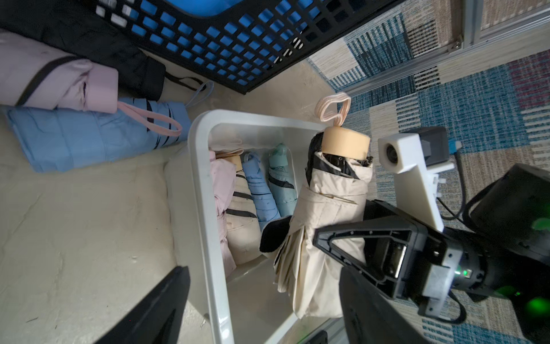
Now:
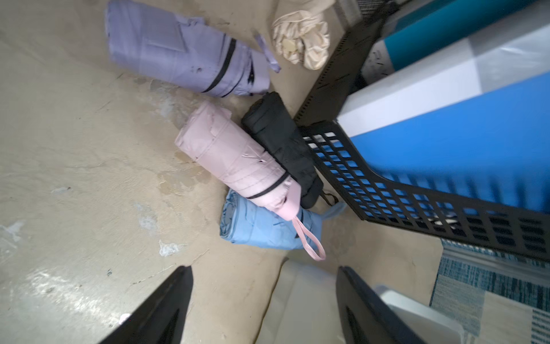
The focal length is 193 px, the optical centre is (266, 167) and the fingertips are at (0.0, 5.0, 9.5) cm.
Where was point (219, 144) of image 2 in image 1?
out of view
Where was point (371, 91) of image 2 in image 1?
out of view
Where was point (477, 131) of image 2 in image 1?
out of view
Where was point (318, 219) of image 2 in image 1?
[178, 106]
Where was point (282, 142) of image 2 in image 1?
[47, 18]
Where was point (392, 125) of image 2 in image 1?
out of view
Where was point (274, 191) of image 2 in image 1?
[53, 78]
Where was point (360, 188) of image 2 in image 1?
[206, 51]
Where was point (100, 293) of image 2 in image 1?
out of view
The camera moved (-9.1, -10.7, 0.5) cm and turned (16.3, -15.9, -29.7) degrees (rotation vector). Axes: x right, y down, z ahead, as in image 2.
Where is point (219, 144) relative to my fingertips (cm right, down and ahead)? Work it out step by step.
Same point in image 1: out of view, so can't triangulate
Depth by eye: about 18.5 cm
Right of the camera: about -4.5 cm
Down from the camera: about -2.0 cm
Offset = (right, down, depth) - fingertips = (-4.5, -2.0, 18.5) - (0.0, 5.0, 9.5) = (-4.5, -7.0, 9.0) cm
Between the fingers? no
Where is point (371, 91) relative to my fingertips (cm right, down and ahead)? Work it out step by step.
Same point in image 1: out of view, so can't triangulate
Depth by eye: about 21.4 cm
Right of the camera: about 11.8 cm
Down from the camera: about -7.9 cm
Offset = (right, down, depth) - fingertips = (11.8, -7.9, 21.4) - (0.0, 5.0, 9.5) = (11.8, -12.9, 11.9) cm
Between the fingers? no
